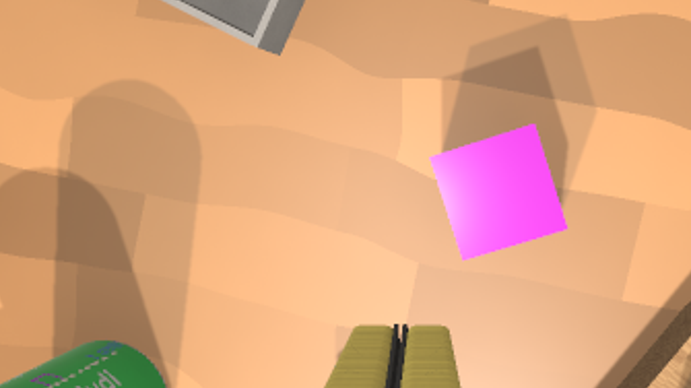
Operator: Find the difference in distance from the camera, pixel (7, 263) versus pixel (644, 287). In cm, please.
Robot: Approximately 8.0 cm.
Operator: Is the cube located at (498, 192) less than 17 cm from the camera? Reply YES or NO.
Robot: NO.
Operator: Would pixel (19, 250) be more than 50 cm from the camera in this shot? Reply YES or NO.
Robot: NO.
